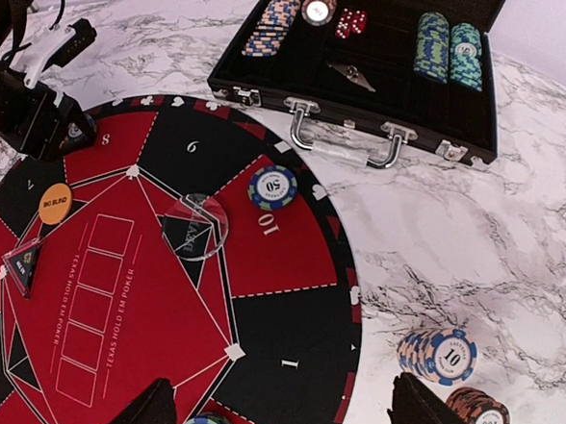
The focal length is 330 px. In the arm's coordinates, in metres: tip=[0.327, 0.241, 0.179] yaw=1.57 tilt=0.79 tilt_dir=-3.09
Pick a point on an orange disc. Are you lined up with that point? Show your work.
Orange disc: pixel (56, 201)
Going straight down, the gripper lands at: (293, 362)
Error right in the image ≈ -0.255 m
Error up in the image ≈ 0.151 m
Image right, in the arm's axes = (cos(yaw), sin(yaw)) = (cos(1.57), sin(1.57)) = (0.001, 1.000)
Image up, in the arm's axes = (-sin(yaw), cos(yaw)) = (-1.000, 0.001)
Move = error right × image right + error up × image up = -0.255 × (0.001, 1.000) + 0.151 × (-1.000, 0.001) = (-0.151, -0.255) m
New position = tip + move = (0.327, 0.241) + (-0.151, -0.255) = (0.176, -0.014) m
Length of the move = √((-0.151)² + (-0.255)²) = 0.296 m
Lined up (within 0.02 m)? 0.296 ≥ 0.02, so no
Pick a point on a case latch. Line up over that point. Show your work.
Case latch: pixel (450, 151)
Going straight down, the gripper lands at: (293, 362)
Error right in the image ≈ 0.152 m
Error up in the image ≈ 0.176 m
Image right, in the arm's axes = (cos(yaw), sin(yaw)) = (cos(1.57), sin(1.57)) = (0.001, 1.000)
Image up, in the arm's axes = (-sin(yaw), cos(yaw)) = (-1.000, 0.001)
Move = error right × image right + error up × image up = 0.152 × (0.001, 1.000) + 0.176 × (-1.000, 0.001) = (-0.176, 0.152) m
New position = tip + move = (0.327, 0.241) + (-0.176, 0.152) = (0.151, 0.393) m
Length of the move = √((-0.176)² + 0.152²) = 0.233 m
Lined up before moving (within 0.02 m)? 0.233 ≥ 0.02, so no
